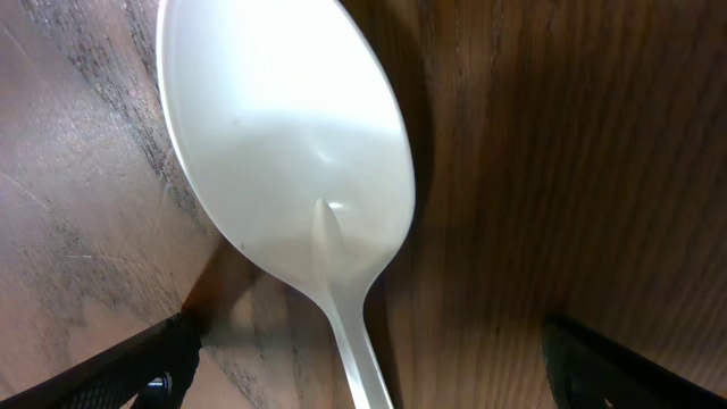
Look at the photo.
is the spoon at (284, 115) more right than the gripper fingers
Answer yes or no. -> No
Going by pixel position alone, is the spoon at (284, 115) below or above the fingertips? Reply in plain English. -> The spoon at (284, 115) appears above the fingertips in the image.
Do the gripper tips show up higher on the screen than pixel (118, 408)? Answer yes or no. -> Yes.
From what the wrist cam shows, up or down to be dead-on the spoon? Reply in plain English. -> In the picture, up.
